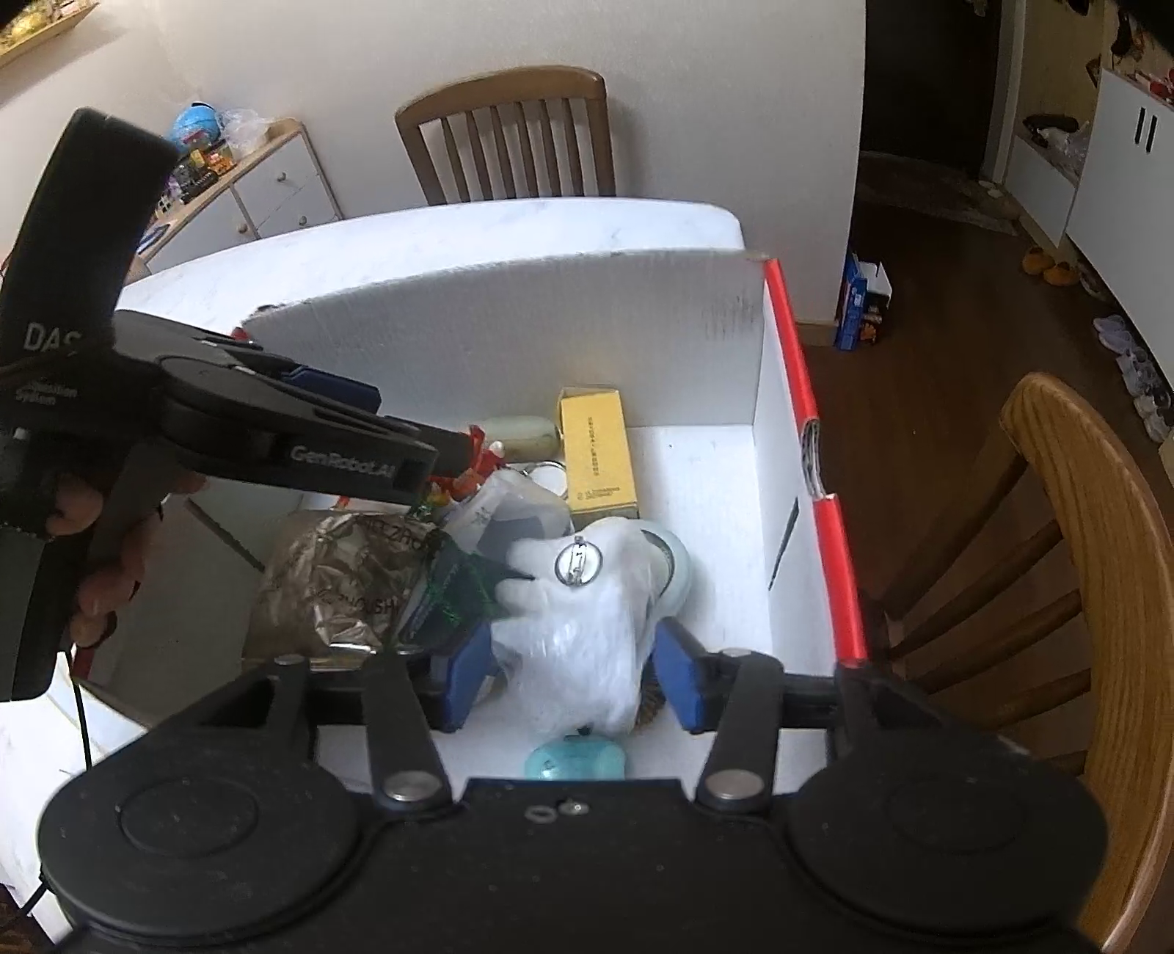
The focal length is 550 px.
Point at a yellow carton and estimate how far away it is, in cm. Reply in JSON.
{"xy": [596, 456], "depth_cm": 25.5}
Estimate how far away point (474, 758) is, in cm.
21.5
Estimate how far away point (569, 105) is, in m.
0.89
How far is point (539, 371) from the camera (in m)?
0.28
